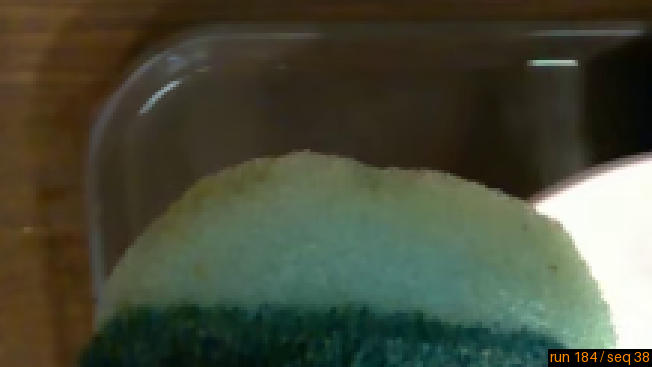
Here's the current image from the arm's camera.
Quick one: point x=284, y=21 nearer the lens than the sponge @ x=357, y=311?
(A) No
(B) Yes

(A) No

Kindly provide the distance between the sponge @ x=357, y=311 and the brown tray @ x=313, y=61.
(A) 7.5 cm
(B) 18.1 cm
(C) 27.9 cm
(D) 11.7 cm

(B) 18.1 cm

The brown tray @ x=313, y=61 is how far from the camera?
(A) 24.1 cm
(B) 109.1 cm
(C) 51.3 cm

(A) 24.1 cm

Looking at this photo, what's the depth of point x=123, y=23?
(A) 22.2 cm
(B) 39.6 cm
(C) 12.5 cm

(A) 22.2 cm

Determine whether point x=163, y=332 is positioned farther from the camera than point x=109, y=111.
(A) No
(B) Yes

(A) No

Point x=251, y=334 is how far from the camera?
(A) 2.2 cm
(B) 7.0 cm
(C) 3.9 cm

(B) 7.0 cm

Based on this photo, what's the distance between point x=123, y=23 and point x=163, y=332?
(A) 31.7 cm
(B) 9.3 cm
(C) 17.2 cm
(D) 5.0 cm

(C) 17.2 cm

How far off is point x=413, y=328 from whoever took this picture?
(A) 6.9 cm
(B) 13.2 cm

(A) 6.9 cm

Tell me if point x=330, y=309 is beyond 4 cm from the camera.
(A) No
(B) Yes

(B) Yes

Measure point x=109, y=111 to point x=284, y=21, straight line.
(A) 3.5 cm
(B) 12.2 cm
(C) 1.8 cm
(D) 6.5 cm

(D) 6.5 cm

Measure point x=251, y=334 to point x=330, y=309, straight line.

0.9 cm.

